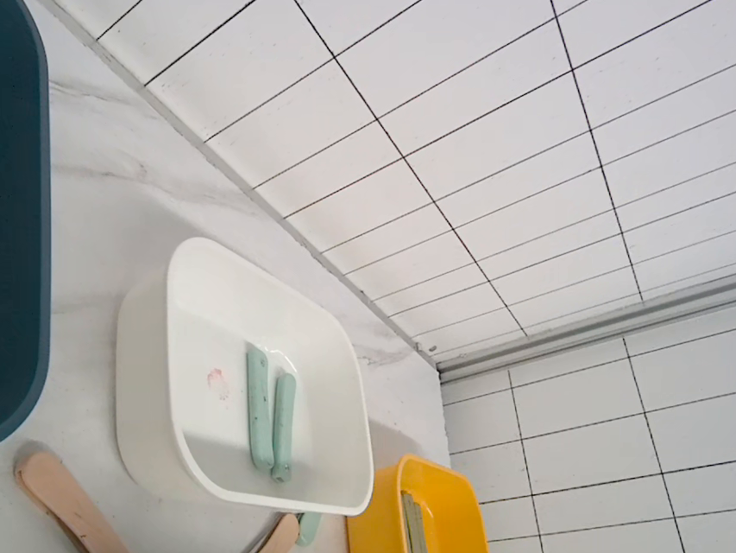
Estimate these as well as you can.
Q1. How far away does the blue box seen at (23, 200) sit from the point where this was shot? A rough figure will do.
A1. approx. 27 centimetres

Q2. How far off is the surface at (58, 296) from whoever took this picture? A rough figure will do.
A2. approx. 33 centimetres

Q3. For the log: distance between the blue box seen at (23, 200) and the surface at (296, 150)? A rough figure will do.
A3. approx. 35 centimetres

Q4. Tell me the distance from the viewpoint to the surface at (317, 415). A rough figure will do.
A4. approx. 52 centimetres

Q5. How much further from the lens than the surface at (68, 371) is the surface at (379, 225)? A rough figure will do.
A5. approx. 39 centimetres

